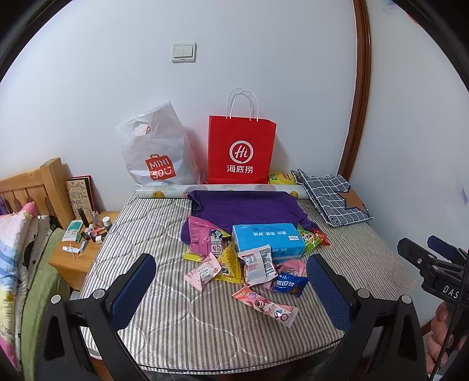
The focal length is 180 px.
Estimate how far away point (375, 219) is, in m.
0.609
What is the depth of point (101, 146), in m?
0.602
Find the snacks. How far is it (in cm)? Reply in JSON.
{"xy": [252, 267], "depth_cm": 31.9}
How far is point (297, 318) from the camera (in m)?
0.270
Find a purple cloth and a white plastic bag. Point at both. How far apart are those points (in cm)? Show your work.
Purple cloth: pixel (246, 208), depth ≈ 57.7 cm
White plastic bag: pixel (157, 152), depth ≈ 52.5 cm
Gap in the image plane ≈ 33.6 cm
Depth gap = 57.7 - 52.5 = 5.2 cm
Distance = √(gap in the image plane² + depth gap²) = √(33.6² + 5.2²) = 34.0 cm
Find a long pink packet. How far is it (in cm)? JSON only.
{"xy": [265, 305], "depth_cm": 27.4}
